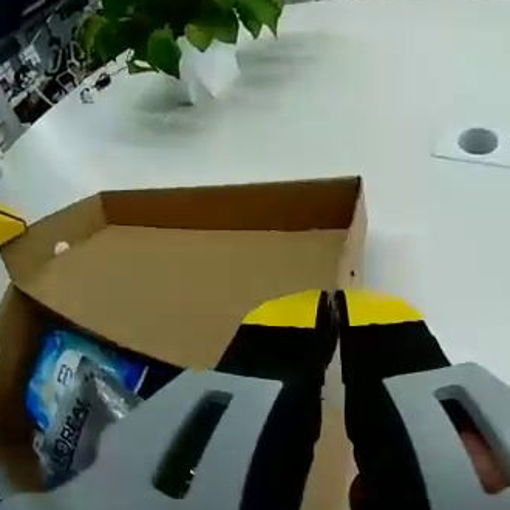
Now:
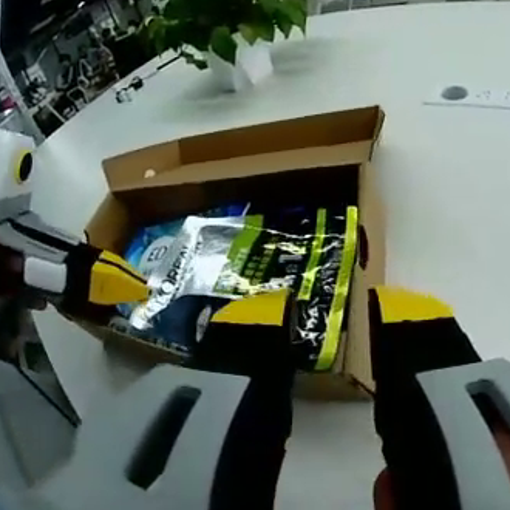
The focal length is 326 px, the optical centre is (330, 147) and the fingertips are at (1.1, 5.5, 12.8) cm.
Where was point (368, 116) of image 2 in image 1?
[344, 192]
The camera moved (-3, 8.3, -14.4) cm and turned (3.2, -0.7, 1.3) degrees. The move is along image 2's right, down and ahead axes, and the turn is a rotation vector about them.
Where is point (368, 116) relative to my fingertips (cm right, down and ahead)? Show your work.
In image 1: (344, 192)
Lens distortion: small
With the camera's turn undone = (344, 192) rotated by (-3.2, 0.7, -1.3) degrees = (349, 210)
Shift in y = 210 - 116 = 94 px
Pixels from centre = 210 - 147 = 63 px
Depth = (focal length · move down - pixels from centre · move ahead) / shift = (326 · 8.3 - 63 · (-14.4)) / 94 = (2705.8 - (-907.2)) / 94 = 3613 / 94 = 38.4 cm
Right of the camera = (x - centre x) · depth / focal length = (368 - 330) · 38.4 / 326 = 4.5 cm
Down from the camera = (y - centre y) · depth / focal length = (116 - 147) · 38.4 / 326 = -3.7 cm
Offset = (right, down, depth) - fingertips = (4.5, -3.7, 38.4) - (1.1, 5.5, 12.8) = (3.4, -9.2, 25.6) cm
Between the fingers? no
